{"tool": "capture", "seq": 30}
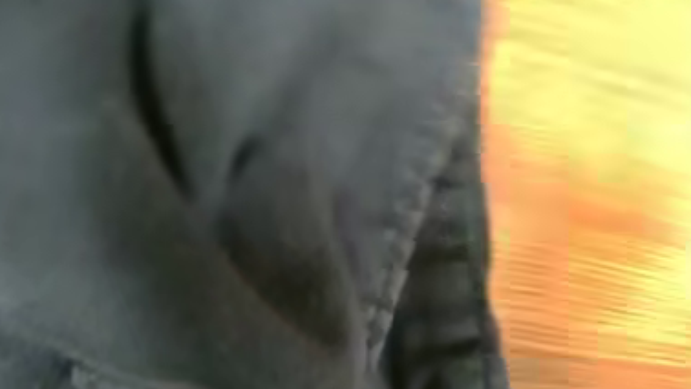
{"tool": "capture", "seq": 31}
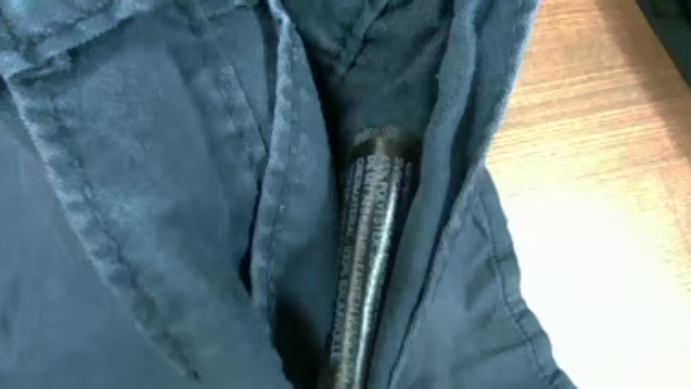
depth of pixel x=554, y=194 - 13.7 inches.
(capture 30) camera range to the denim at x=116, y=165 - 6.9 inches.
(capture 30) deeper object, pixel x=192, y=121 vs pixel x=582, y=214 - Pixel x=582, y=214.
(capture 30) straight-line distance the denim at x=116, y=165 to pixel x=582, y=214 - 6.5 inches.
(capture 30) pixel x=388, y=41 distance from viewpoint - 7.7 inches.
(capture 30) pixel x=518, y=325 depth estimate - 9.0 inches.
